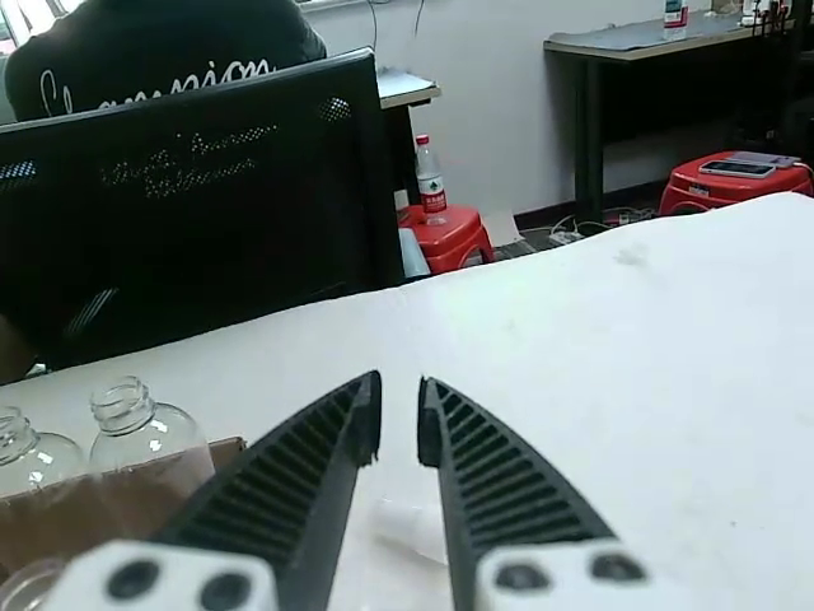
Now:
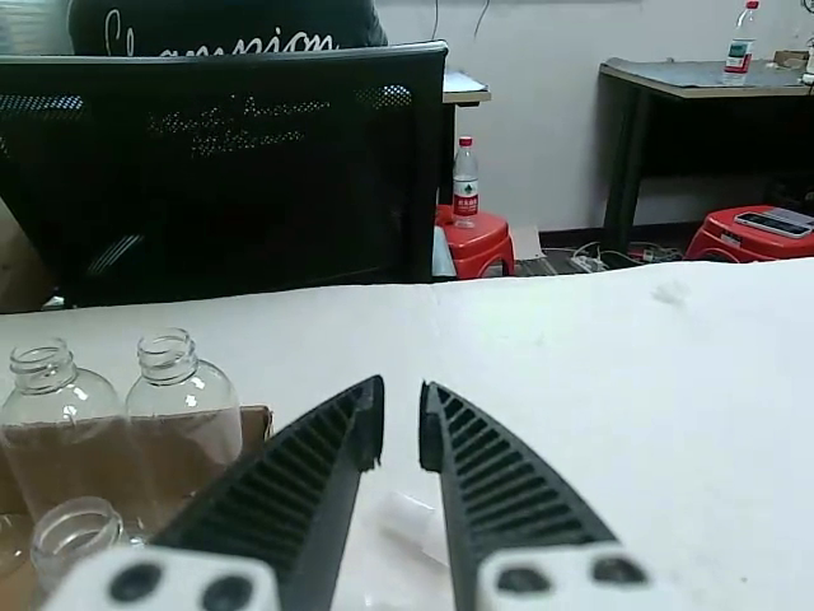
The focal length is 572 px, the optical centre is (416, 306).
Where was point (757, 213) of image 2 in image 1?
[720, 160]
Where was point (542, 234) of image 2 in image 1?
[517, 217]
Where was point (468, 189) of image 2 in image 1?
[433, 186]
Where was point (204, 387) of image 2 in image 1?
[167, 430]
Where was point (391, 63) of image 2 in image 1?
[321, 77]
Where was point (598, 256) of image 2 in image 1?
[575, 229]
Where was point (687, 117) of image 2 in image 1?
[637, 79]
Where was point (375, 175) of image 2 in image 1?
[330, 189]
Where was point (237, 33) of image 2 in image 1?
[170, 74]
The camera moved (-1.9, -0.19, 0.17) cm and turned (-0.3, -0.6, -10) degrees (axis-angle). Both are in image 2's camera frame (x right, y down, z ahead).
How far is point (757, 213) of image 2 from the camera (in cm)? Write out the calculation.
Match in image 1: (720, 160)
Lens distortion: small
Corrected for the turn = (720, 160) rotated by (0.3, 0.6, 10) degrees = (749, 212)
Disparity in x = 749 - 757 = -8 px, too small to triangulate
Depth by eye ≈ 150.9 cm
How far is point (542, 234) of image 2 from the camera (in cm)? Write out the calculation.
Match in image 1: (517, 217)
Lens distortion: small
Corrected for the turn = (517, 217) rotated by (0.3, 0.6, 10) degrees = (537, 233)
Disparity in x = 537 - 542 = -5 px, too small to triangulate
Depth by eye ≈ 221.2 cm
